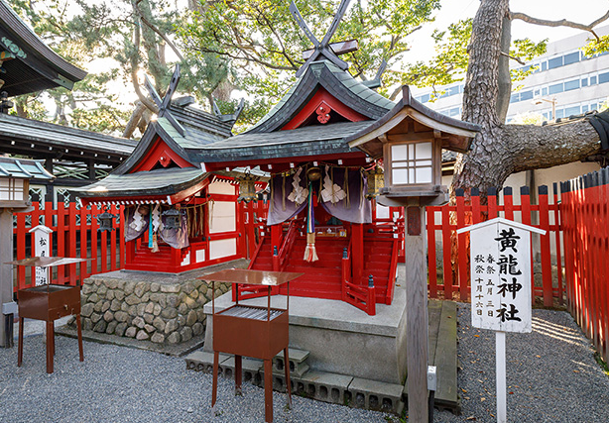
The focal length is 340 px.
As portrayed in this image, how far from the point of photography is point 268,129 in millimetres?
6499

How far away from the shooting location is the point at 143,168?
860 centimetres

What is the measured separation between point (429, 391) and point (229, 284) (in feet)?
19.7

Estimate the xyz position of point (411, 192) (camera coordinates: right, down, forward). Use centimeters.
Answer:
(110, -20, 351)

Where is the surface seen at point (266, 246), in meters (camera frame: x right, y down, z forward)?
(-0.82, 0.74, 7.29)

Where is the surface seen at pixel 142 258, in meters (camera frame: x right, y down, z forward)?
(-3.81, 1.09, 7.96)

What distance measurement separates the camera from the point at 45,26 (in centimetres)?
1545

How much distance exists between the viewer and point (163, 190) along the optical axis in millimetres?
6523

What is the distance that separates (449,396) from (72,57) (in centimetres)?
2222

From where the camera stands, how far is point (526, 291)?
3612mm

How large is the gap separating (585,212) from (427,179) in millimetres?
3934

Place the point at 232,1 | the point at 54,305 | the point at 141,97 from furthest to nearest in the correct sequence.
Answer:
the point at 141,97
the point at 232,1
the point at 54,305

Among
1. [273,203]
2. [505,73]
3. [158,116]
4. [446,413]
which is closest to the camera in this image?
[446,413]

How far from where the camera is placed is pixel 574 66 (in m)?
30.9

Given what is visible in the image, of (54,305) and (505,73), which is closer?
(54,305)

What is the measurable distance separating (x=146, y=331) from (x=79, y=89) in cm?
1854

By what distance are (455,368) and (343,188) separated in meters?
3.19

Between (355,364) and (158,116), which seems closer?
(355,364)

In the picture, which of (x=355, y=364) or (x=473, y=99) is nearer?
(x=355, y=364)

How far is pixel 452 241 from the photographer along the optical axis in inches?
362

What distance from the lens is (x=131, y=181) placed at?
302 inches

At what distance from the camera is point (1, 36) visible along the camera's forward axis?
835 cm

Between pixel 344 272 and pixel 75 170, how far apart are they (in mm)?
10618
